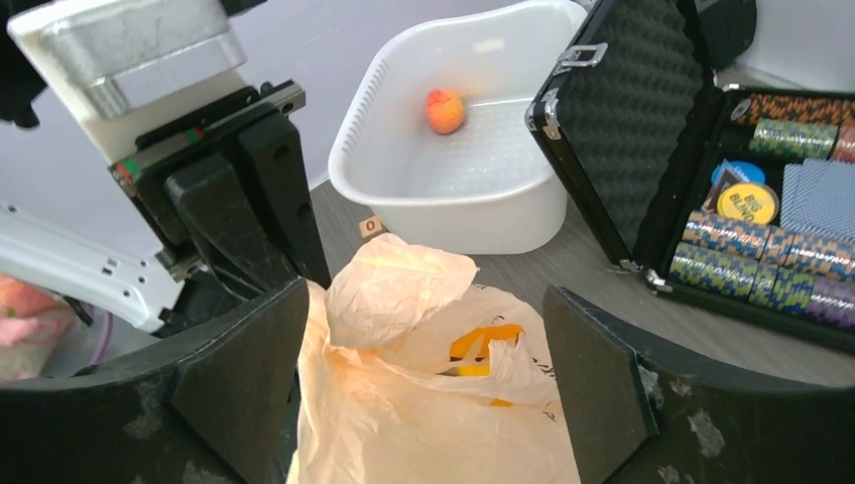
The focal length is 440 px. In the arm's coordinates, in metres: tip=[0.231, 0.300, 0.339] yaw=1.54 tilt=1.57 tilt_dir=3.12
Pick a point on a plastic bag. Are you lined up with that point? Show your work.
Plastic bag: at (432, 405)
Spot straight below the gripper: (430, 307)
Offset right in the picture: about -0.019 m
Offset up in the picture: about -0.013 m
Picture right, in the arm's axes = (cos(yaw), sin(yaw)) = (cos(1.54), sin(1.54)) = (0.031, 1.000)
Picture up, in the arm's axes = (-sin(yaw), cos(yaw)) = (-1.000, 0.031)
Move = offset right * picture right + offset up * picture up = -0.019 * (0.031, 1.000) + (-0.013) * (-1.000, 0.031) = (0.012, -0.019) m
Target = tip + move = (0.231, 0.300) + (0.012, -0.019) = (0.243, 0.281) m
Length of the move = sqrt(0.012^2 + (-0.019)^2) = 0.022 m
Lined up (within 0.02 m)? 0.022 >= 0.02, so no
